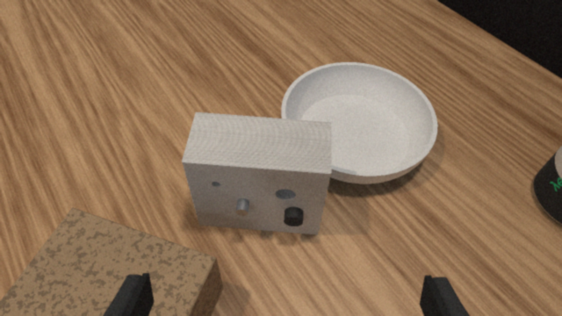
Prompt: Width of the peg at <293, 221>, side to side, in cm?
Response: 1.3

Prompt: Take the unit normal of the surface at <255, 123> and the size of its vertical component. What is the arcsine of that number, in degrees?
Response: 90

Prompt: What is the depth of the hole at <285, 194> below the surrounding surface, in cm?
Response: 0.8

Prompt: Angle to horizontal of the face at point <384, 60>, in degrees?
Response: 0

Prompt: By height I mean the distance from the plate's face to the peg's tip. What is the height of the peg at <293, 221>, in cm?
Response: 0.8

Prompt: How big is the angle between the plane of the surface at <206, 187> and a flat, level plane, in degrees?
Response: 90

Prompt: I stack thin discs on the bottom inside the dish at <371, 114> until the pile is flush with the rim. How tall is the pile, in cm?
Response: 2.6

